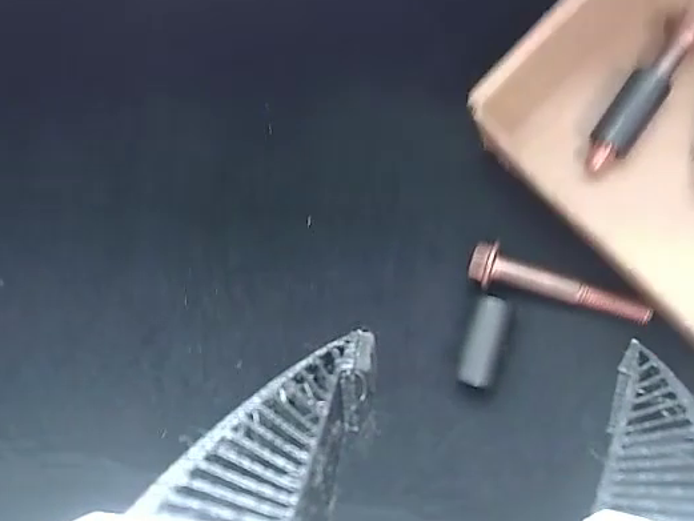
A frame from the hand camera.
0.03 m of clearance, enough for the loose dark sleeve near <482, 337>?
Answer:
yep
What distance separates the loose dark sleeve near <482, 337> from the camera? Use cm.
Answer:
It's about 24.5 cm away.
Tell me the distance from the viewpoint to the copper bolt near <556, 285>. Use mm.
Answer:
Depth: 246 mm.
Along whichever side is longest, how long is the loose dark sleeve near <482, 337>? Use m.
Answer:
I'd put the loose dark sleeve near <482, 337> at 0.038 m.
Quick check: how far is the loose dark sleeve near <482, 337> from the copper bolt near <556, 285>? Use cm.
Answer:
It comes to 3.6 cm.
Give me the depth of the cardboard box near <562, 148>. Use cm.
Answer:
That's 25.8 cm.
